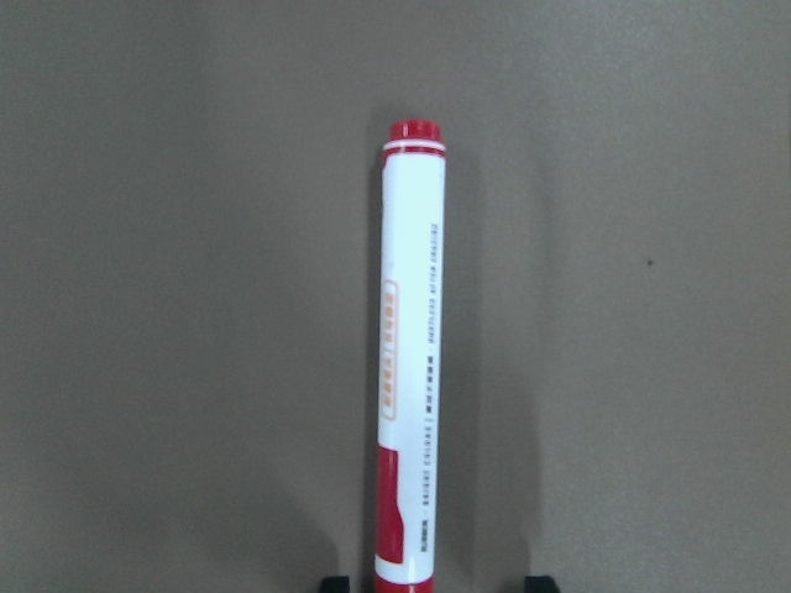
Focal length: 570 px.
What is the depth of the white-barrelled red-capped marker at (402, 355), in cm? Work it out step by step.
True size: about 1.4 cm
Edge pixels: (379, 355), (438, 357)
Apparent size = sqrt((438 - 379)^2 + (357 - 355)^2) = 59 px
Depth = focal length * true size / apparent size = 570 * 1.4 / 59 = 13.5 cm
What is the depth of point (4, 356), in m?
0.150
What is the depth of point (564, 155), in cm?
15.1
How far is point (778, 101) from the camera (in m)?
0.151
